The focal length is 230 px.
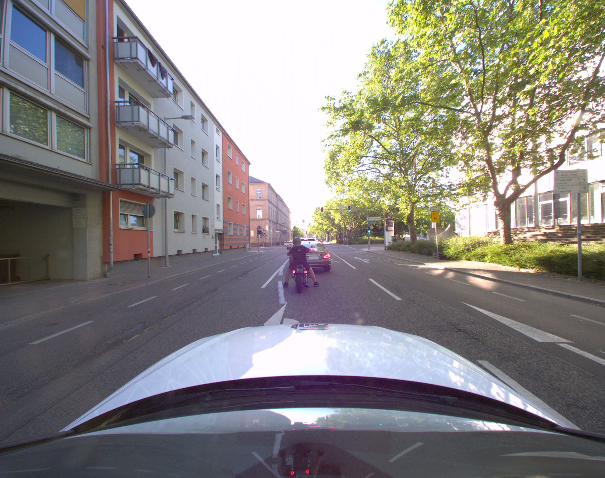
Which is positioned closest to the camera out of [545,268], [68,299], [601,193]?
[68,299]

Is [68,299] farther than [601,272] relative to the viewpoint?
No

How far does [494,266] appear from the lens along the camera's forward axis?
1040cm

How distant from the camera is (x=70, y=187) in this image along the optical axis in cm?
827

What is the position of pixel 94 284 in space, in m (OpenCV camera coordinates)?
(-7.84, 1.70, 8.36)

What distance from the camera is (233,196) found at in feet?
82.9

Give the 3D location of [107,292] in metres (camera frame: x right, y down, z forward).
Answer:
(-6.48, 1.76, 7.36)

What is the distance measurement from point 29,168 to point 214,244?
13.9 metres

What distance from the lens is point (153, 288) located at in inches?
309

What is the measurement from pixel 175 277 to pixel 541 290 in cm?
1318

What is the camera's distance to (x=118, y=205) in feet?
33.3

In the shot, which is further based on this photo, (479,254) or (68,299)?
(479,254)

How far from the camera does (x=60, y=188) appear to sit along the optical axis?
795 centimetres

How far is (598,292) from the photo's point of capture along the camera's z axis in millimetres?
5900

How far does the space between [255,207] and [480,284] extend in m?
45.2

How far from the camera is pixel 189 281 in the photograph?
9.00m

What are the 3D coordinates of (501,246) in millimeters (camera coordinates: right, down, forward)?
(9414, 440, 10923)

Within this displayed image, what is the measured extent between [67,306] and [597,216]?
104 feet

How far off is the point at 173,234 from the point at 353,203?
40262 millimetres

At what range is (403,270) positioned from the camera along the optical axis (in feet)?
35.0

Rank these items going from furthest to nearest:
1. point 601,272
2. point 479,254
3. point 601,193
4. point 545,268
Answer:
1. point 601,193
2. point 479,254
3. point 545,268
4. point 601,272

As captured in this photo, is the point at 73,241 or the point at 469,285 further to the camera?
the point at 73,241

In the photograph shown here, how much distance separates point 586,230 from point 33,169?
25.7 m
